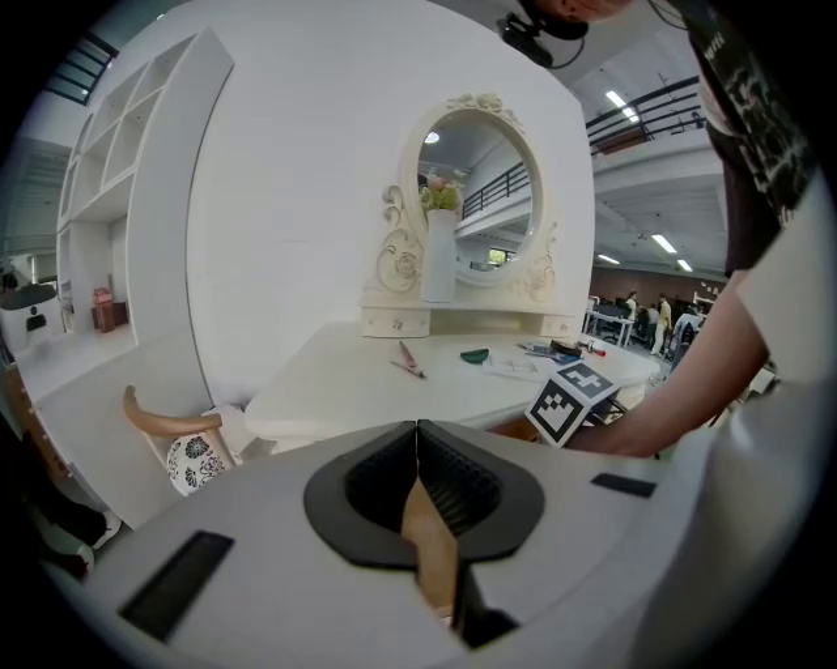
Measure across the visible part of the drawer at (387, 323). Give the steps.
True size ≈ 16.6 cm
Edge pixels: (362, 322), (429, 325)
Apparent size = √((429 − 362)² + (325 − 322)²) = 67 px
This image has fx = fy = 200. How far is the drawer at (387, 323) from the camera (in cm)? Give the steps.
Depth = focal length × true size / apparent size = 200 × 16.6 / 67 = 49.6 cm
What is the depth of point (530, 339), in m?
0.551
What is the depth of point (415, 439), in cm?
9.7
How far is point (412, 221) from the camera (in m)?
0.509
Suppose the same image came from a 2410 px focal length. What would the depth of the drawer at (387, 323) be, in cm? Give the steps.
Depth = focal length × true size / apparent size = 2410 × 16.6 / 67 = 597.1 cm
